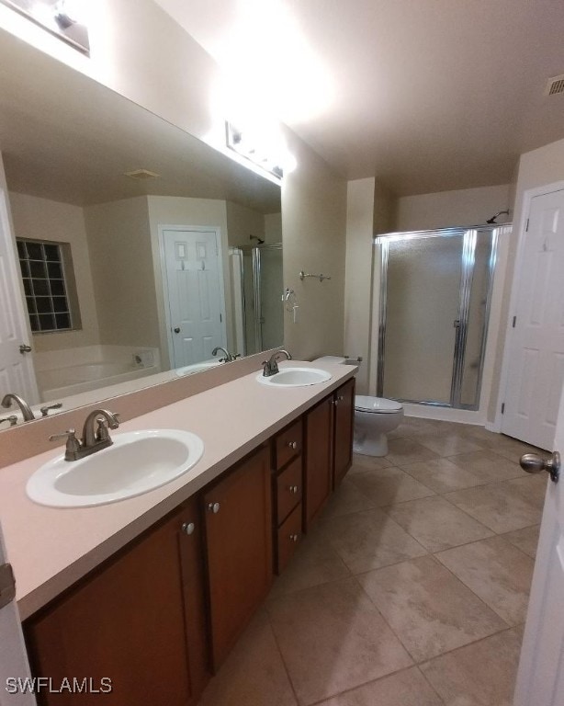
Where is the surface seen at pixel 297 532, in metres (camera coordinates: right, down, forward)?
(0.07, 0.83, 1.53)

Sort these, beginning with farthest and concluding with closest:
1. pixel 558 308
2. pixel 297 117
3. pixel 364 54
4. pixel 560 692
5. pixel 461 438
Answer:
pixel 461 438 > pixel 558 308 > pixel 297 117 > pixel 364 54 > pixel 560 692

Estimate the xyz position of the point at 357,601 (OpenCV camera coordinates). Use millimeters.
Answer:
(326, 1070, 1436)

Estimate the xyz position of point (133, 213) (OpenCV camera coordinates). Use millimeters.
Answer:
(-596, -559, 1338)

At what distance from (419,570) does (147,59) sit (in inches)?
96.7

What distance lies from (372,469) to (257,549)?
147 centimetres

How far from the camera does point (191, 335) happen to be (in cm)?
163

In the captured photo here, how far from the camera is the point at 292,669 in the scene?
1.18m

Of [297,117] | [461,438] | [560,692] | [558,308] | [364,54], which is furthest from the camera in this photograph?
[461,438]

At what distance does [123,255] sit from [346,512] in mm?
1816

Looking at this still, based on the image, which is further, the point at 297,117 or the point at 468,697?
the point at 297,117

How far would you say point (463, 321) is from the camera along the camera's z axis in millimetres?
3311

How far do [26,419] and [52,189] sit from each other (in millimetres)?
730

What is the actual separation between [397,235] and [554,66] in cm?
172

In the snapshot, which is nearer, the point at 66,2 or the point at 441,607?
the point at 66,2

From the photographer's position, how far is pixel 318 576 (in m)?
1.56

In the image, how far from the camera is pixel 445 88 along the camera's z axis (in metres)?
1.78

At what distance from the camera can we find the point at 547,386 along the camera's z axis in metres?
2.60

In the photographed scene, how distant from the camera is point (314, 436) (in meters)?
1.61

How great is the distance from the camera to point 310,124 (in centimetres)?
215

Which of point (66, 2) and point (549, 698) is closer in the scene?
point (549, 698)

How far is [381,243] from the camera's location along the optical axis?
3.35 metres

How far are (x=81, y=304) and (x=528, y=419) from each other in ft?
10.7
